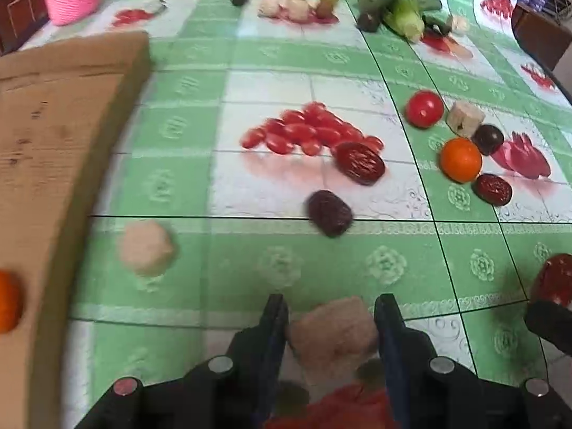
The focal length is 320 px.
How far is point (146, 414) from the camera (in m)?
0.062
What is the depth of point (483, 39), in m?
0.423
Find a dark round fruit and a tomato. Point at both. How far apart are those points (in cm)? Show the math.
Dark round fruit: pixel (487, 138), depth ≈ 23.3 cm
Tomato: pixel (423, 109), depth ≈ 22.2 cm
Gap in the image plane ≈ 6.0 cm
Depth gap = 23.3 − 22.2 = 1.1 cm
Straight-line distance = √(gap in the image plane² + depth gap²) = √(6.0² + 1.1²) = 6.1 cm
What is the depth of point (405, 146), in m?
0.226
